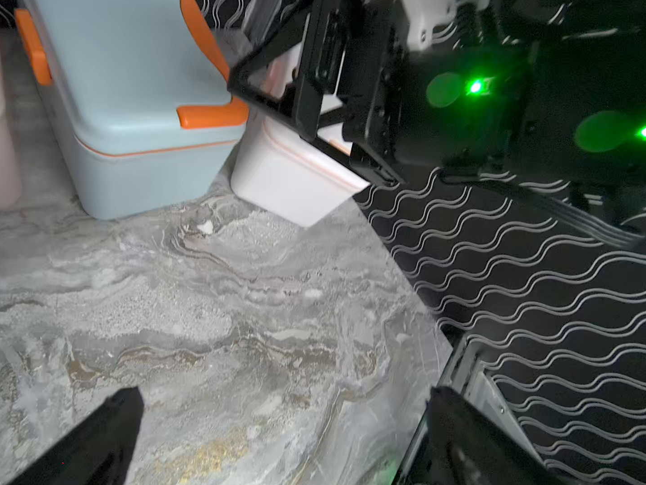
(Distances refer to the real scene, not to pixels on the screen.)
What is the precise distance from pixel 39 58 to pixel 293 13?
0.714 ft

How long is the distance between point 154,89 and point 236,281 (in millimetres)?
225

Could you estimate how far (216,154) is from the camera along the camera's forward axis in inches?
12.27

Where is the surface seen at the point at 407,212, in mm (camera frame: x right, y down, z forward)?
(157, -55, 597)

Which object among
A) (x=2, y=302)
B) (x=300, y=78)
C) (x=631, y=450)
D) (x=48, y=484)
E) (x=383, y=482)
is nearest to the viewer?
(x=48, y=484)

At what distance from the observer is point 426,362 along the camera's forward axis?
0.545 metres

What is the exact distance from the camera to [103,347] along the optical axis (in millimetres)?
274

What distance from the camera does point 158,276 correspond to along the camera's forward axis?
0.327m

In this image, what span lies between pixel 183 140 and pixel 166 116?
27 millimetres

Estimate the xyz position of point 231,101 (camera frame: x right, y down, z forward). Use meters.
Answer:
(-0.088, -0.126, 0.279)

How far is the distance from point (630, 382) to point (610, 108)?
530mm

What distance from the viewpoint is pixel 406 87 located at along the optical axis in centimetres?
16.7

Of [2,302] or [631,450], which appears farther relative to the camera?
[631,450]

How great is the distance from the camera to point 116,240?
313 millimetres

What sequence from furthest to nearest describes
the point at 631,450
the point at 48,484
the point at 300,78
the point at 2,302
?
the point at 631,450 > the point at 2,302 > the point at 300,78 > the point at 48,484

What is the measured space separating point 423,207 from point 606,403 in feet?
1.273

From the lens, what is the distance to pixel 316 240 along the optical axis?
495 millimetres

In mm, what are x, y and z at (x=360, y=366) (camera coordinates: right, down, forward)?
(52, 169, 455)

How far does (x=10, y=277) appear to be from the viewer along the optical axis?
24.7 cm

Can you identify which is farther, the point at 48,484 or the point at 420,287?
the point at 420,287

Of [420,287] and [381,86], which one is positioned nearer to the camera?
[381,86]

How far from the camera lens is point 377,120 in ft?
0.526

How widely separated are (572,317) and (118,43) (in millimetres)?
654
